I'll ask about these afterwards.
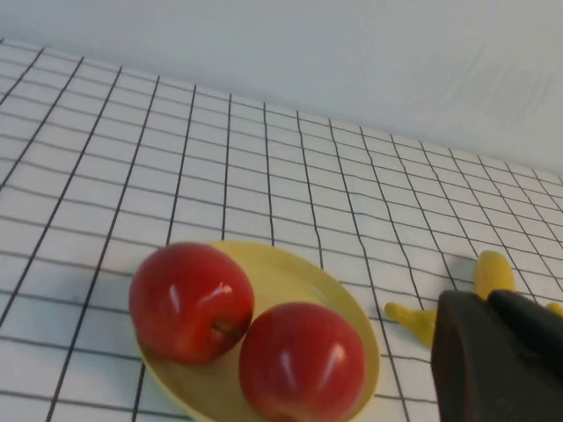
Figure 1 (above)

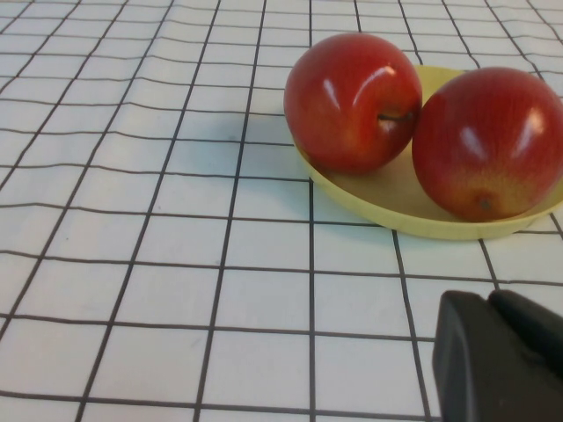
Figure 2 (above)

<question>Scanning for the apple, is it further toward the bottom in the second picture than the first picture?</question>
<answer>no</answer>
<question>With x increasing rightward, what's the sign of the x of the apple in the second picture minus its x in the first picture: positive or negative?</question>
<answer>positive</answer>
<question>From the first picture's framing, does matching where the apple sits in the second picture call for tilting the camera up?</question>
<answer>no</answer>
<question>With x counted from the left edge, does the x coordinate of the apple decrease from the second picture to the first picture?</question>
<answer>yes</answer>
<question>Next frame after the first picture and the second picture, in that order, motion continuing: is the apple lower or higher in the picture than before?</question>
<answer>higher</answer>
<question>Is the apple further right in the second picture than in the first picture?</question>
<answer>yes</answer>
